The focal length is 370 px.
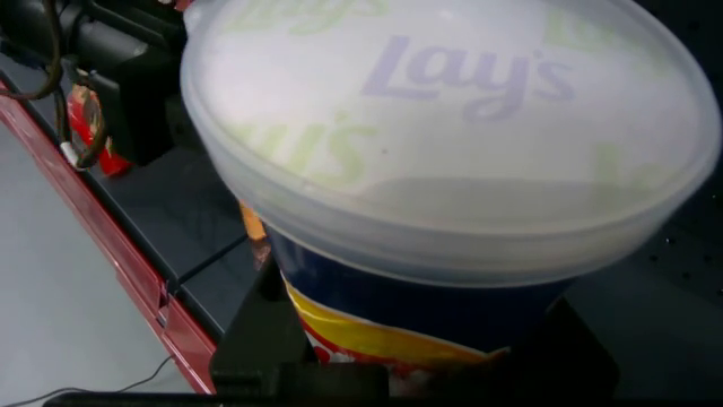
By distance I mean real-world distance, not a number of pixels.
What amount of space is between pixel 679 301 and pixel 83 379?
141.5cm

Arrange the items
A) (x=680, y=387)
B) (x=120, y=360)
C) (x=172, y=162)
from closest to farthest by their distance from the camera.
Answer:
(x=680, y=387) → (x=172, y=162) → (x=120, y=360)

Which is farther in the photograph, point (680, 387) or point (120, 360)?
point (120, 360)

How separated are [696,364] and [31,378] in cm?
152.7

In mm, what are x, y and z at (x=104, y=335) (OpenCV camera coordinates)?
(-816, 415, 1183)

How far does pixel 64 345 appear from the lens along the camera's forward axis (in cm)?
116.6

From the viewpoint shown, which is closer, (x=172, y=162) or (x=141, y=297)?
(x=141, y=297)

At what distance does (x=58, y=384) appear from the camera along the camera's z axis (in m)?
1.09

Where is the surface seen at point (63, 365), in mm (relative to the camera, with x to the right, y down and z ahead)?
(-899, 486, 1127)

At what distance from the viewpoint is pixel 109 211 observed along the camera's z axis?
1.201ft

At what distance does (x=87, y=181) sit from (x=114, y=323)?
1.04 m

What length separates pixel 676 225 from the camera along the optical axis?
295mm

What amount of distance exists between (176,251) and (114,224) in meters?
0.08

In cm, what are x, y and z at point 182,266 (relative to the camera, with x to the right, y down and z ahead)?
(-15.1, 5.2, 31.6)

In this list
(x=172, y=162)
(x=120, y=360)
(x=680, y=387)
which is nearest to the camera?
(x=680, y=387)

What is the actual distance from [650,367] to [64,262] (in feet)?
5.47

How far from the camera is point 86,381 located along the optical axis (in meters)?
1.10

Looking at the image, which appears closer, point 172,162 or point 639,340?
point 639,340

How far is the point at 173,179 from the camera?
38.8 cm

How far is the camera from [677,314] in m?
0.30

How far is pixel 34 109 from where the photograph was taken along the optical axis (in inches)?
18.51

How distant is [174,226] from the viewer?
34.6cm

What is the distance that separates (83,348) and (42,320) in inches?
7.72
